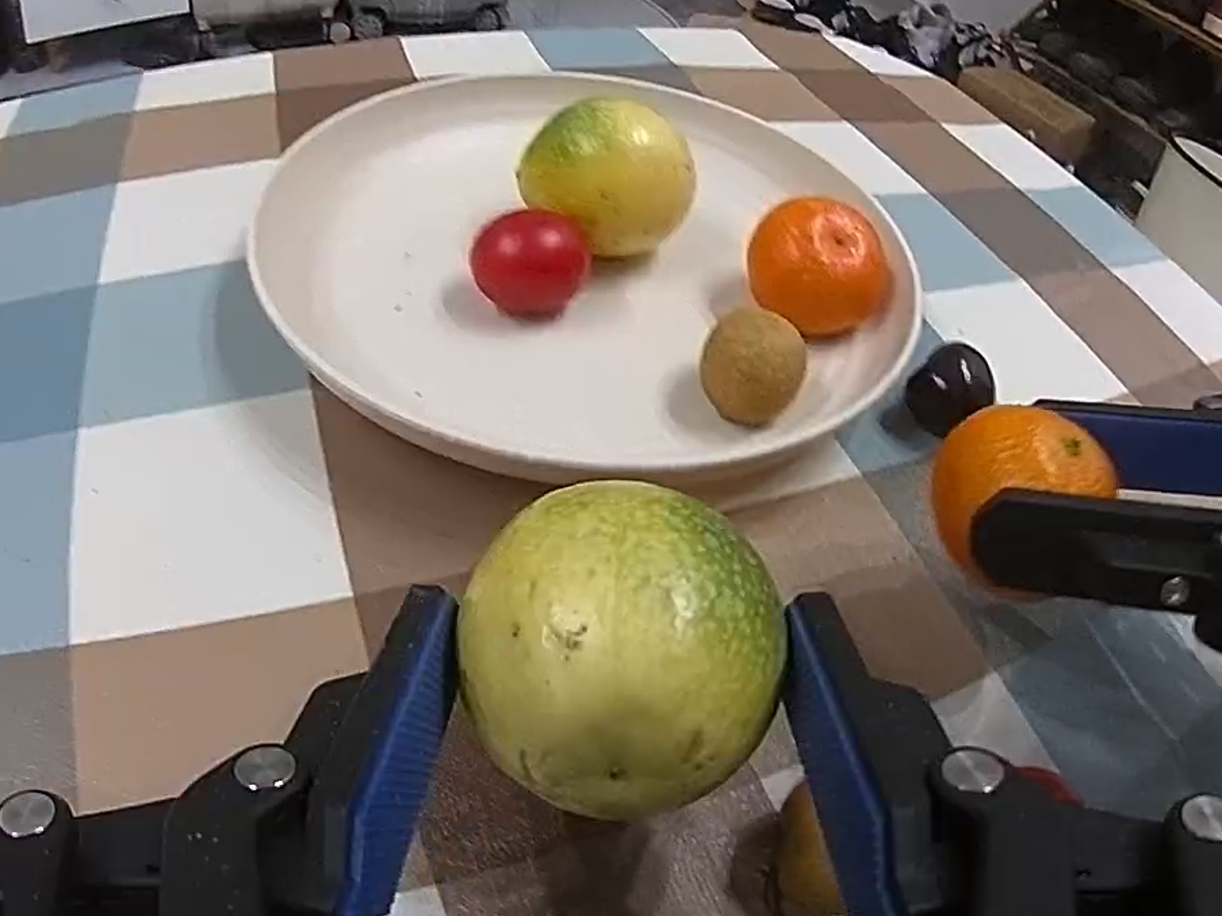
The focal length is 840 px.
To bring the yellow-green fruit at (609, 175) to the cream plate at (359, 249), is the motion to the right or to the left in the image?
Left
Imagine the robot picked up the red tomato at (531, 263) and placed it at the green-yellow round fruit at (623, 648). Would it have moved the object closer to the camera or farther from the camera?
Closer
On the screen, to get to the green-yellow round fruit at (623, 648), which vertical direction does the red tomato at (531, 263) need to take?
Down
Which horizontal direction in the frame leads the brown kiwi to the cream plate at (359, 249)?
Left
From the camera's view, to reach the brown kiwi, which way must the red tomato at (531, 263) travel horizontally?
Right
